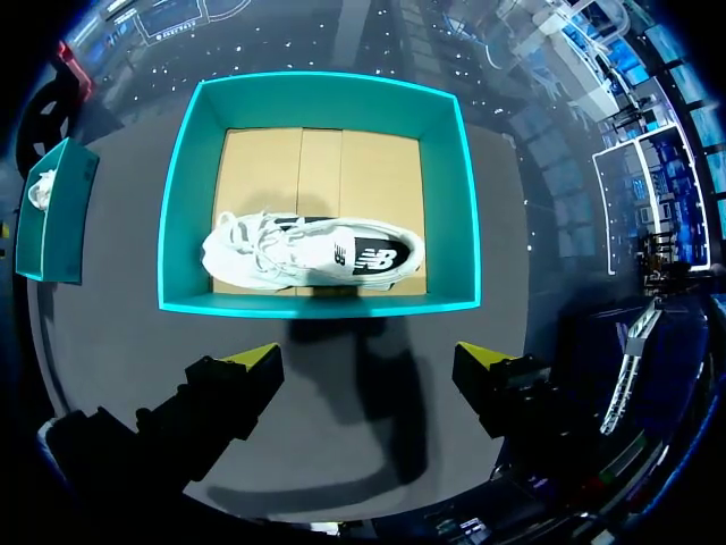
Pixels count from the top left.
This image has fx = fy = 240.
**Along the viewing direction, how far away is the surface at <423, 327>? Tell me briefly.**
Roughly 39.5 cm from the viewpoint.

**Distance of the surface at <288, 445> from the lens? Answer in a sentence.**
It's 33.0 cm away.

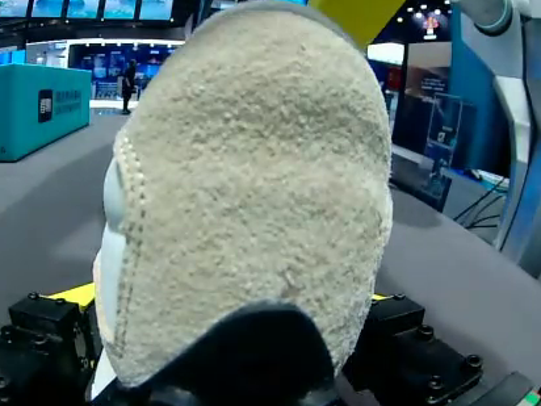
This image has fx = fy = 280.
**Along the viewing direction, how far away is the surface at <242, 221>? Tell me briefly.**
Roughly 4.8 cm from the viewpoint.

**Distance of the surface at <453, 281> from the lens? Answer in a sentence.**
It's 19.4 cm away.

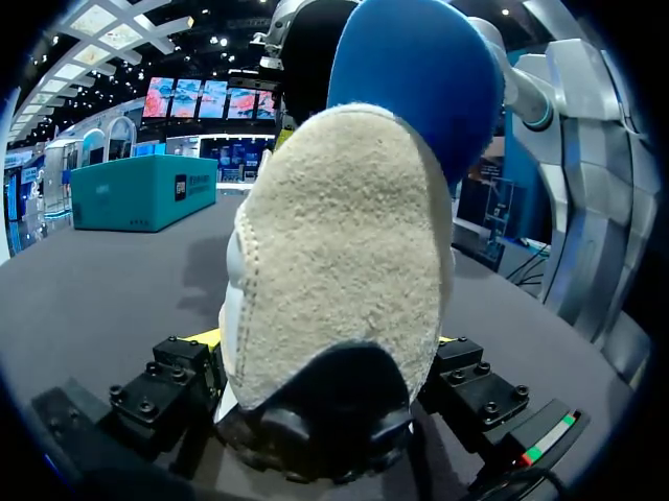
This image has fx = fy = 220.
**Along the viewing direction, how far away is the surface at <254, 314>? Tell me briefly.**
Roughly 4.6 cm from the viewpoint.

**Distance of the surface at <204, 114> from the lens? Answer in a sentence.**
It's 404.8 cm away.

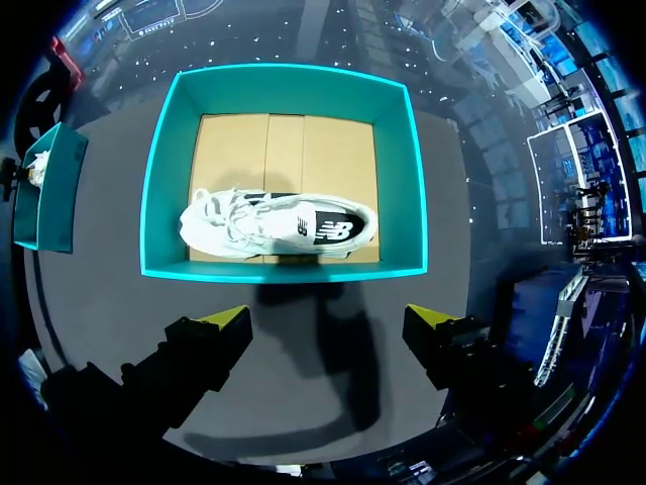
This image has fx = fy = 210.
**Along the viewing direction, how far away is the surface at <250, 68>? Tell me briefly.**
Roughly 22.9 cm from the viewpoint.

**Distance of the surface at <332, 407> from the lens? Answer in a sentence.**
It's 36.2 cm away.

